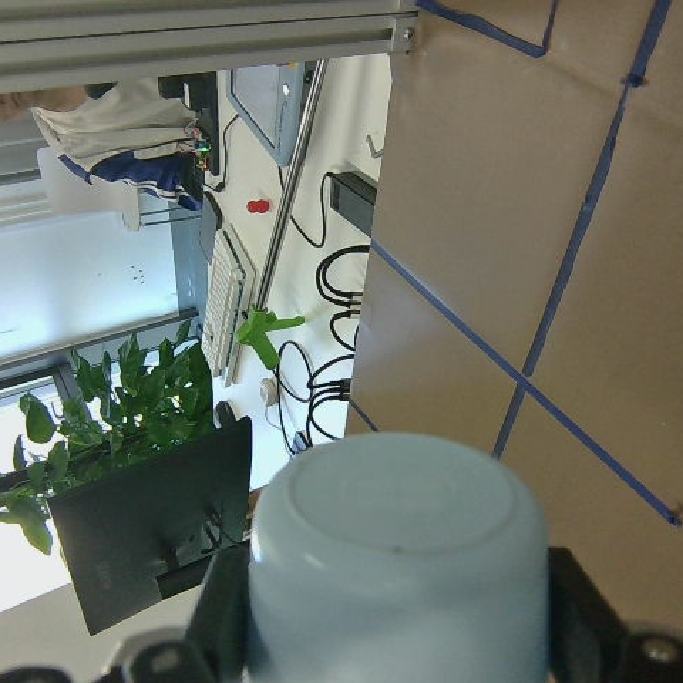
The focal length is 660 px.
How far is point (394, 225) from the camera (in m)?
0.662
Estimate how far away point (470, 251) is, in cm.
57.5
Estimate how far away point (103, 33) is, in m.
0.420
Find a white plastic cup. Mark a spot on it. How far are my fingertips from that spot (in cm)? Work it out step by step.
Where the fingertips would meet: at (391, 585), depth ~ 16.0 cm
White plastic cup: at (400, 544), depth ~ 11.3 cm
Ahead = object depth - fingertip depth = 11.3 - 16.0 = -4.7 cm
Right of the fingertips ~ -0.2 cm
Down from the fingertips ~ -2.4 cm
Straight-line distance = sqrt(ahead**2 + right**2 + down**2) = sqrt((-4.7)**2 + (-0.2)**2 + (-2.4)**2) = 5.3 cm
